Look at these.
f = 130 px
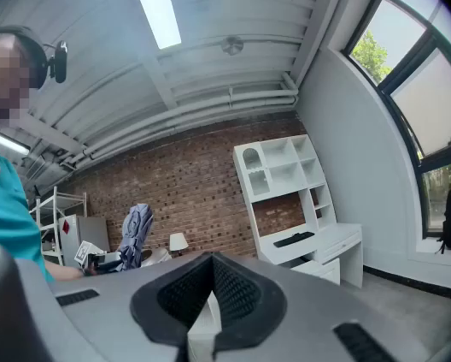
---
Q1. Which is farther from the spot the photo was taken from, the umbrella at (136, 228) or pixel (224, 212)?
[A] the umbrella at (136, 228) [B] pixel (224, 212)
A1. B

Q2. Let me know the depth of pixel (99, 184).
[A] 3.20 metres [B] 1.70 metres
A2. B

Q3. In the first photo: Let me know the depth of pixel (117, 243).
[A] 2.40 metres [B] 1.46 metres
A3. B

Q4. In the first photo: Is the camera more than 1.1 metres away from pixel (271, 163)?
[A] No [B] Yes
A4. B

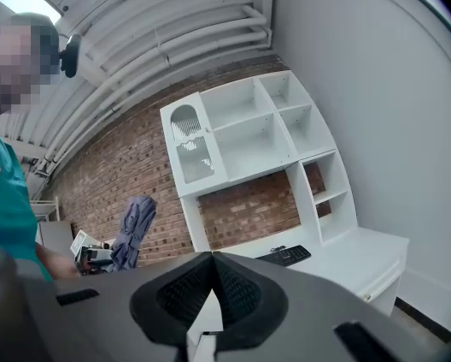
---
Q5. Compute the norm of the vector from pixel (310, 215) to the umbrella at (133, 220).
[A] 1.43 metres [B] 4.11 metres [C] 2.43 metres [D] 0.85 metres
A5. D

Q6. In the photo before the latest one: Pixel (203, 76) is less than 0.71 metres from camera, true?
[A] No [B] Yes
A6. A

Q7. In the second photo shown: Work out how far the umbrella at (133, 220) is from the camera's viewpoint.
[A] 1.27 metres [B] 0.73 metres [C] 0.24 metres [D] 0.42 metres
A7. C

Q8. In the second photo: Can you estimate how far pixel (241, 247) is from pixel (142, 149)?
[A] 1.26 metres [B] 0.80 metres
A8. A

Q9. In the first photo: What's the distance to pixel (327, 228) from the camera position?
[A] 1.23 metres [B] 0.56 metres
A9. A

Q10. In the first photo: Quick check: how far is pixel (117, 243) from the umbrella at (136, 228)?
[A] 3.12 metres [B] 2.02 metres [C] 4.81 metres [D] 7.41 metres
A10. B

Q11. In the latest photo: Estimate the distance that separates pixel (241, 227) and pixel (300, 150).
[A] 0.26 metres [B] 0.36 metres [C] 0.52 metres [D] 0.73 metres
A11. D

